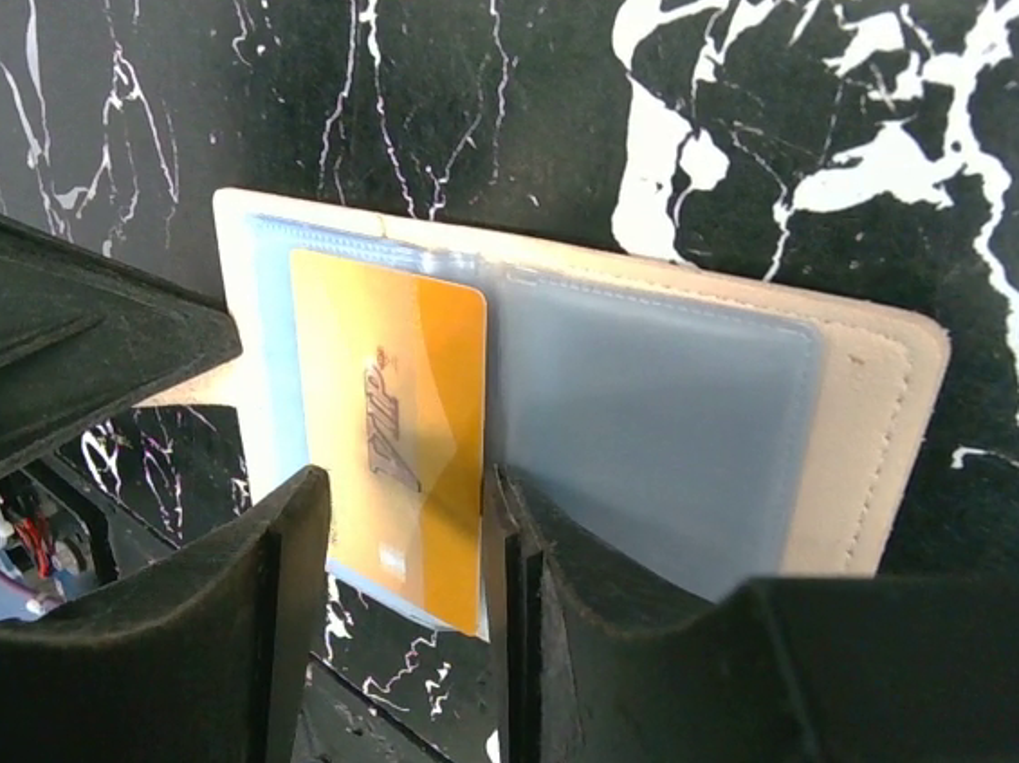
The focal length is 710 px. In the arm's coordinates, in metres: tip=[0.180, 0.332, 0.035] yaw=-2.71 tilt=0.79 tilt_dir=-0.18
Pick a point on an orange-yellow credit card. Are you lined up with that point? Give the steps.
Orange-yellow credit card: at (392, 341)
Spot straight below the gripper: (439, 456)
Offset right in the picture ≈ -0.015 m
Offset up in the picture ≈ 0.023 m
Picture right, in the arm's axes = (cos(yaw), sin(yaw)) = (cos(-2.71), sin(-2.71)) = (-0.908, -0.418)
Picture up, in the arm's axes = (-sin(yaw), cos(yaw)) = (0.418, -0.908)
Move = offset right · picture right + offset up · picture up = -0.015 · (-0.908, -0.418) + 0.023 · (0.418, -0.908) = (0.023, -0.015) m
New position = tip + move = (0.180, 0.332) + (0.023, -0.015) = (0.203, 0.317) m
Distance to move = √(0.023² + (-0.015)²) = 0.027 m
Lined up (within 0.02 m)? 0.027 ≥ 0.02, so no
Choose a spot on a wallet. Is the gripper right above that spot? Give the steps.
Wallet: at (727, 426)
Spot straight below the gripper: (439, 456)
Offset right in the picture ≈ 0.058 m
Offset up in the picture ≈ 0.027 m
Picture right, in the arm's axes = (cos(yaw), sin(yaw)) = (cos(-2.71), sin(-2.71)) = (-0.908, -0.418)
Picture up, in the arm's axes = (-sin(yaw), cos(yaw)) = (0.418, -0.908)
Move = offset right · picture right + offset up · picture up = 0.058 · (-0.908, -0.418) + 0.027 · (0.418, -0.908) = (-0.041, -0.049) m
New position = tip + move = (0.180, 0.332) + (-0.041, -0.049) = (0.139, 0.283) m
Distance to move = √((-0.041)² + (-0.049)²) = 0.064 m
Lined up (within 0.02 m)? 0.064 ≥ 0.02, so no
